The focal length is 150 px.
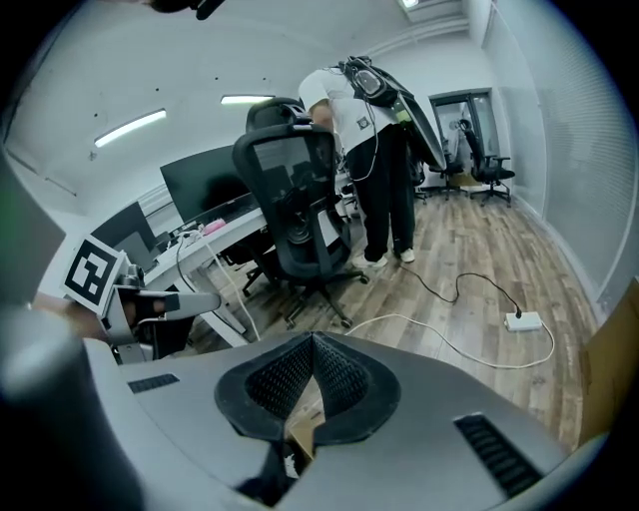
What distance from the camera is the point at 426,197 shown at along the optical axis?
2199mm

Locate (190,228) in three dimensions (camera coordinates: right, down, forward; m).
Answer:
(-0.547, -0.125, 0.531)

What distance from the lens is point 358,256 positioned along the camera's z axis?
1300 mm

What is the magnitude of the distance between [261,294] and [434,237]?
178.5 cm

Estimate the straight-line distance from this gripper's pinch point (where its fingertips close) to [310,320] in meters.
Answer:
0.94

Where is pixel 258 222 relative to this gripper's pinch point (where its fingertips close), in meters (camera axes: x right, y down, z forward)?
(-0.232, -0.193, 0.468)

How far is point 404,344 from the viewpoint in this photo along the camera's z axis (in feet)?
2.02

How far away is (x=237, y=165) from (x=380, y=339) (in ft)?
3.19

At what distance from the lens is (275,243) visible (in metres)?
0.64

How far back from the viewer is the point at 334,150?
668 millimetres

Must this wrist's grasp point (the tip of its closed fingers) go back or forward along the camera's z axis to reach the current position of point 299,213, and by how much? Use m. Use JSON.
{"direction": "forward", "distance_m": 0.555}

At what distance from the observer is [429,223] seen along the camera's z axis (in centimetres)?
147.2

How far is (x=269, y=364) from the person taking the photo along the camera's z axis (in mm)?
64

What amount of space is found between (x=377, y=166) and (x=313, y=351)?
895 mm

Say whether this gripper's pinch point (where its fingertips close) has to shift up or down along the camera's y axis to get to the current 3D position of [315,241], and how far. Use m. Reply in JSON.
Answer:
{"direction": "up", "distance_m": 0.126}

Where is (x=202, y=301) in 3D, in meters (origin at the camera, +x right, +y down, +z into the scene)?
(-0.130, 0.051, 0.143)

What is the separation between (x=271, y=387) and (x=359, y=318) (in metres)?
0.89

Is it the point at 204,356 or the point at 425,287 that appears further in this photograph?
the point at 425,287

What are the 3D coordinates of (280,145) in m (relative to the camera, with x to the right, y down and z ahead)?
(-0.137, -0.407, 0.468)

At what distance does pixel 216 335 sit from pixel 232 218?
1.04 m

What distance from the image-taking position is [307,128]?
18.66 inches

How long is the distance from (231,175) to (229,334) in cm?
90.3

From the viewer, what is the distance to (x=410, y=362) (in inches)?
2.37

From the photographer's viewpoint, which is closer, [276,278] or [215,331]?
[276,278]

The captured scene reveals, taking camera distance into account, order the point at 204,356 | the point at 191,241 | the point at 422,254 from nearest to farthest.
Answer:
the point at 204,356
the point at 191,241
the point at 422,254

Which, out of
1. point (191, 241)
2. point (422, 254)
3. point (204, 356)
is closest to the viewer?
point (204, 356)

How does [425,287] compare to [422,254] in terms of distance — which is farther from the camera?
[422,254]
